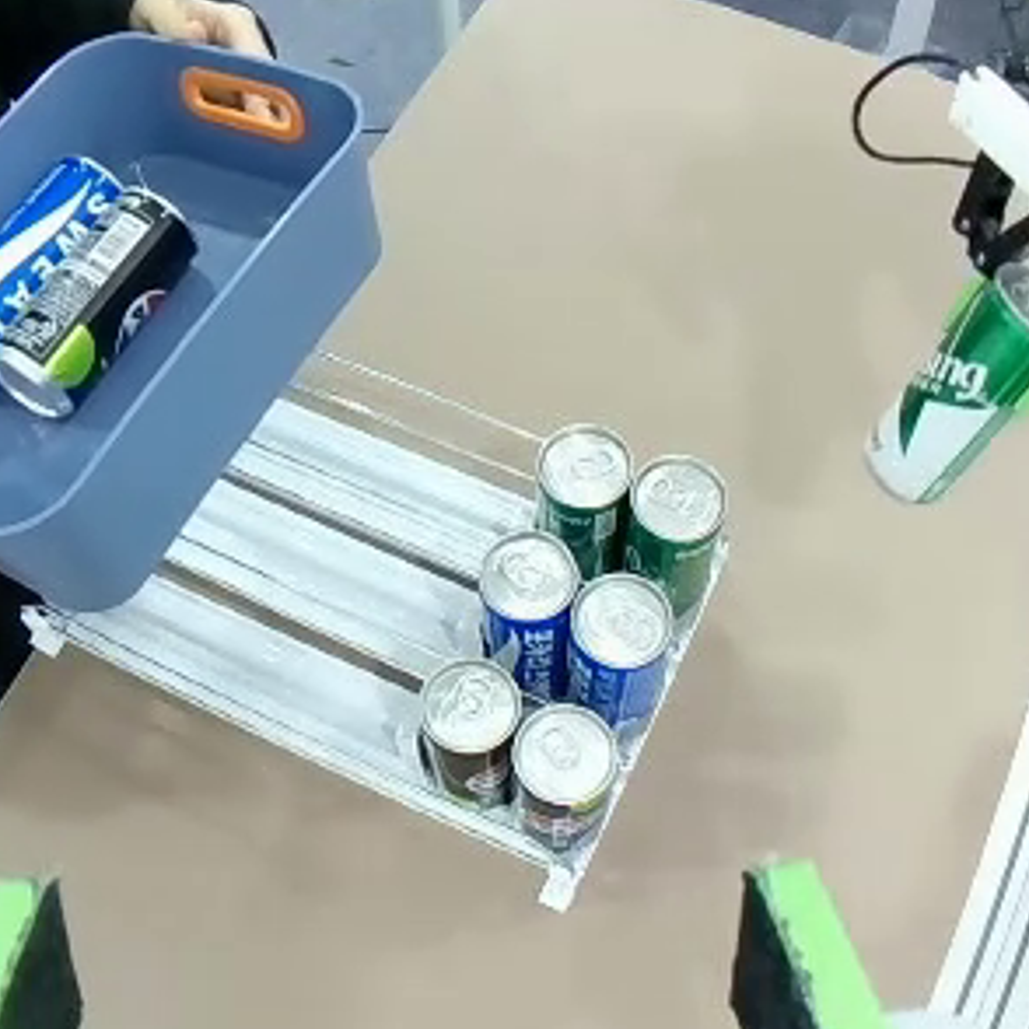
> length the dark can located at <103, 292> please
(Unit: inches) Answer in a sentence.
End to end, the dark can located at <103, 292> spans about 4.9 in.
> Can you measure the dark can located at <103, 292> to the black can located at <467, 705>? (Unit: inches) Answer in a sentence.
Going straight from the dark can located at <103, 292> to the black can located at <467, 705> covers 10.8 in.
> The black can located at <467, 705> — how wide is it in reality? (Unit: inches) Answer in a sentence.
The true width of the black can located at <467, 705> is 1.8 in.
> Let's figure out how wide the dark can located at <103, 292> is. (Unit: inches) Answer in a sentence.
The span of the dark can located at <103, 292> from edge to edge is 2.0 in.
